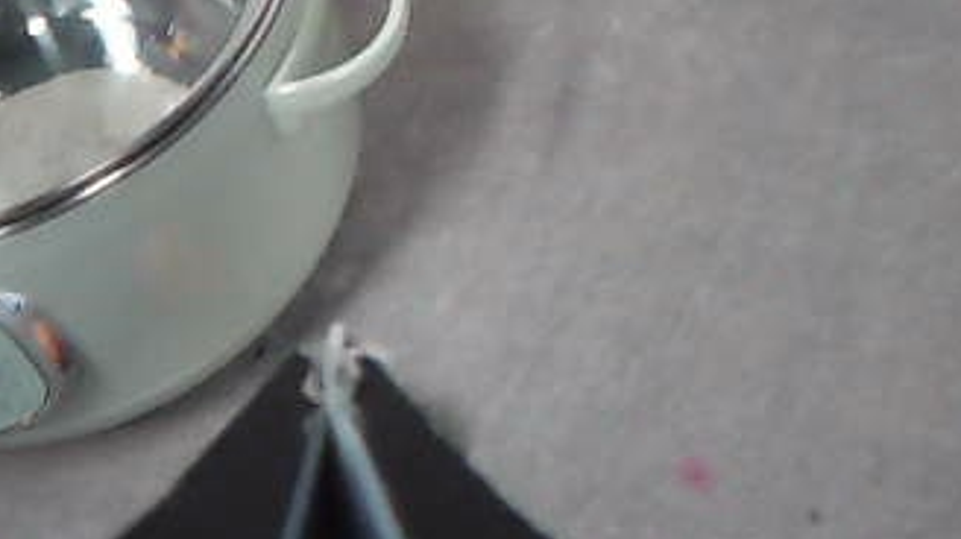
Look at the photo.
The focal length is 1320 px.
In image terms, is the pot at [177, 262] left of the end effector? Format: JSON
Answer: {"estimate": true}
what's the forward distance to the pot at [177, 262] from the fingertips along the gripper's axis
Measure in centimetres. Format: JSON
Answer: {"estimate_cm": 24.8}
